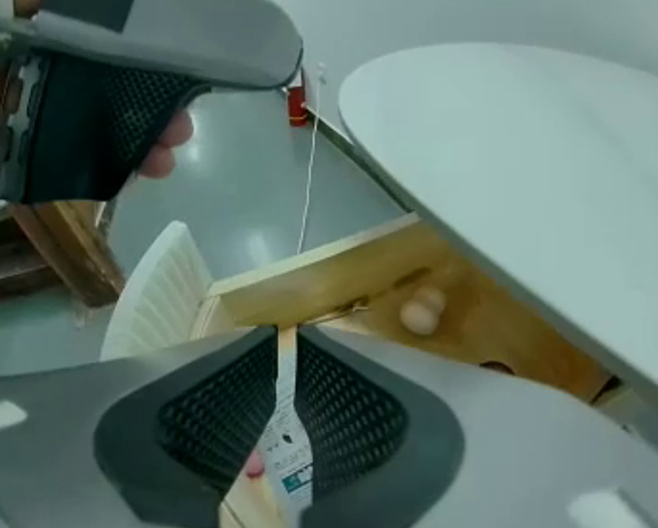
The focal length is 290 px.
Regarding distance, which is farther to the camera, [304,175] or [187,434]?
[304,175]

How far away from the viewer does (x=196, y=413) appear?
0.07 metres

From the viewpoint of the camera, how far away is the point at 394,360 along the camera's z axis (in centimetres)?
9.2

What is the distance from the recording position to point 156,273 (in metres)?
0.18

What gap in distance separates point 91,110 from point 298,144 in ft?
5.55

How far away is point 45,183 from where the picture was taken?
77 millimetres

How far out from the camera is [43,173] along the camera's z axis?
75mm

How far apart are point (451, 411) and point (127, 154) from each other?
131 millimetres

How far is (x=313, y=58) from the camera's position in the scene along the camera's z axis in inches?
55.18

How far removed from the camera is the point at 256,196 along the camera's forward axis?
1345mm

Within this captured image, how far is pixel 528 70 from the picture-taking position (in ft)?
0.76

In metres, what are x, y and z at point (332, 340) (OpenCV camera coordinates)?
(0.002, 0.027, 0.103)

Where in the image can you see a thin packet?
(281, 450)

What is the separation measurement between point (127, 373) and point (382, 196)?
1.28m

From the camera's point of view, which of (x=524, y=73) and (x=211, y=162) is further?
(x=211, y=162)

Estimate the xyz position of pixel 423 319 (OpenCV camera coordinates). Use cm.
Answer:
(9.6, 5.8, 30.2)

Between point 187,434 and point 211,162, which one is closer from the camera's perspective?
point 187,434

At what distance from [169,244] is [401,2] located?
3.289 feet
